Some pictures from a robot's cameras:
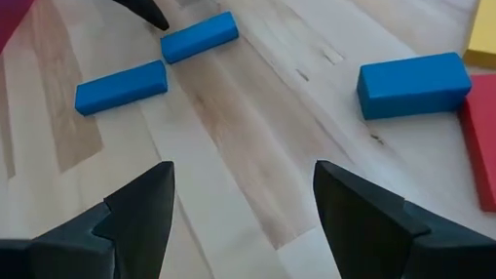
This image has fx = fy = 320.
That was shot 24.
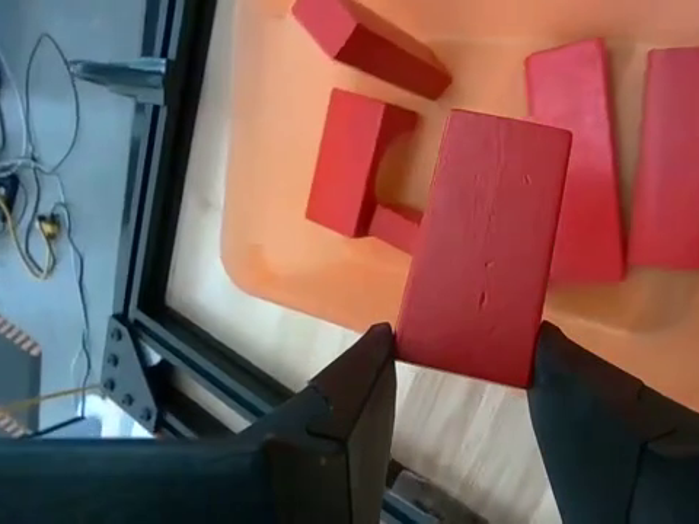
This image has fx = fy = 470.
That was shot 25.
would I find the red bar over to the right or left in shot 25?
right

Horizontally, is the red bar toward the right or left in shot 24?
right

